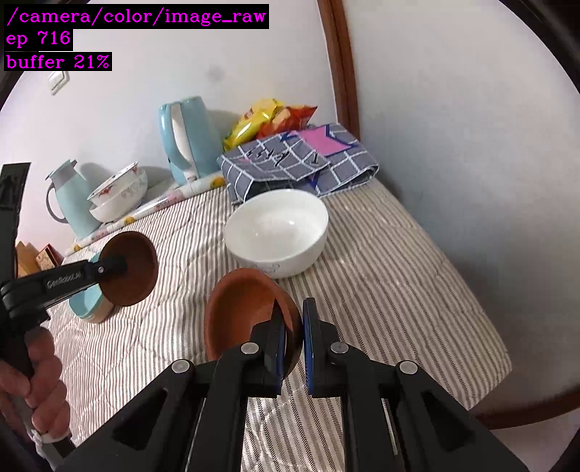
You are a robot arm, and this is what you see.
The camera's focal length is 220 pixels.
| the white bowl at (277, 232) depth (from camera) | 11.6 inches |
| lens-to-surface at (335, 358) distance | 2.8 inches |
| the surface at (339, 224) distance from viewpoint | 12.6 inches |
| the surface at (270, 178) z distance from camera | 12.9 inches |
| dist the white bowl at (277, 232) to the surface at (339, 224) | 3.6 inches |
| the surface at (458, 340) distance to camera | 6.9 inches |
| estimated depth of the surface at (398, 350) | 7.4 inches |
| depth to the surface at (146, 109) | 16.9 inches |
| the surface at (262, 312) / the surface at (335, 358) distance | 2.4 inches |
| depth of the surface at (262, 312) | 4.8 inches |
